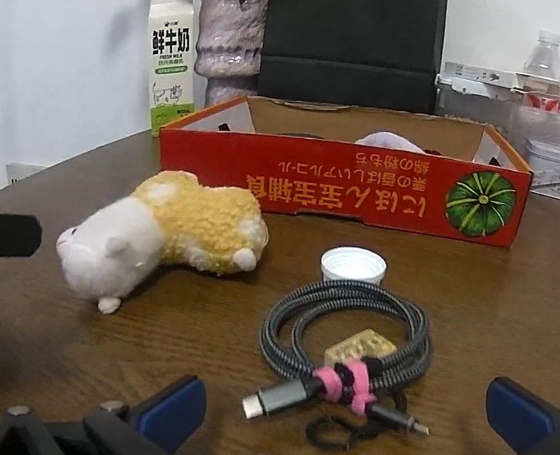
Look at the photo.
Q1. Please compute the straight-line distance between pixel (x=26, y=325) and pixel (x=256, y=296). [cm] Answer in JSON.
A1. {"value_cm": 15}

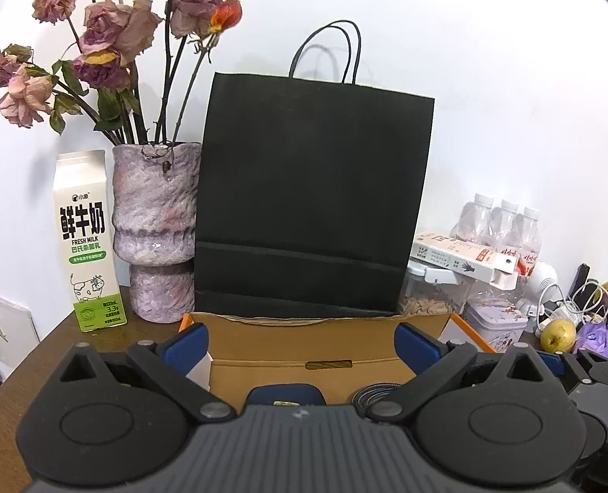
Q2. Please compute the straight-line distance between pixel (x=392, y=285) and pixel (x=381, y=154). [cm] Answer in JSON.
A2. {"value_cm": 15}

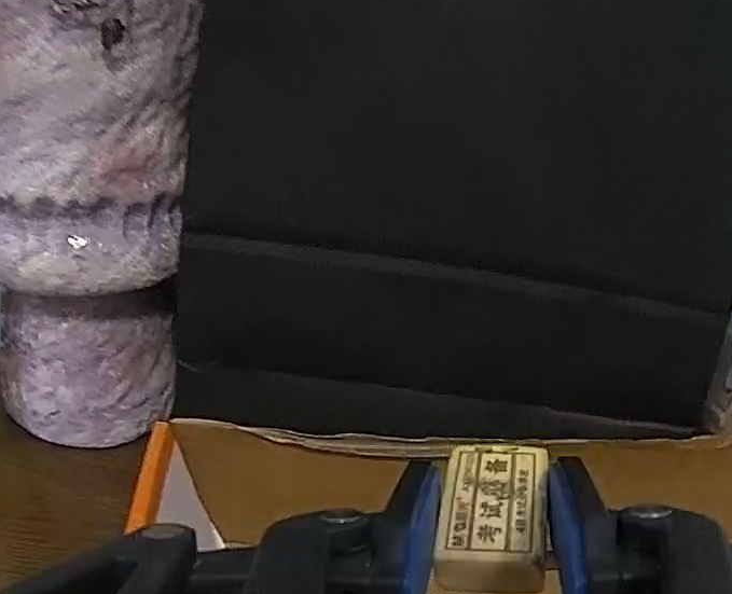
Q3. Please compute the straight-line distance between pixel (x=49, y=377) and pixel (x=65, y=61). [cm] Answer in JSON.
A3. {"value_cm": 16}

